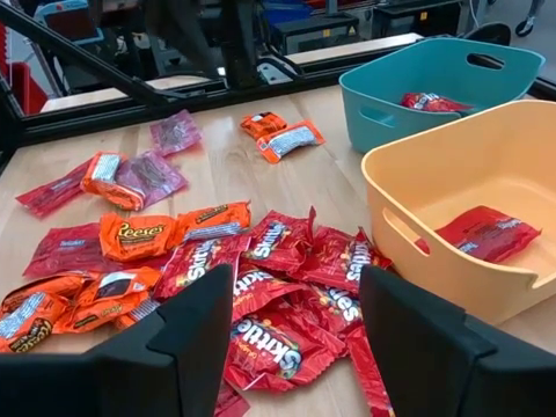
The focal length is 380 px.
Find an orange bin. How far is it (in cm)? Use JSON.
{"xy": [529, 160], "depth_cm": 35.0}
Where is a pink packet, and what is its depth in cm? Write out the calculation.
Pixel: (176, 133)
Endpoints: (154, 143), (195, 124)
Apparent size = sqrt((195 - 154)^2 + (143 - 124)^2) = 45 px
Real size ≈ 6.4 cm
Depth = focal length * real size / apparent size = 380 * 6.4 / 45 = 54.0 cm
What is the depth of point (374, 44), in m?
0.73
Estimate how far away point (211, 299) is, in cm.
7.9
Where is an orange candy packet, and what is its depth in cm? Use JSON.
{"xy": [24, 328], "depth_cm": 27.8}
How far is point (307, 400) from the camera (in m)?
0.23
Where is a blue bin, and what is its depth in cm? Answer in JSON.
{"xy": [426, 68], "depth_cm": 50.0}
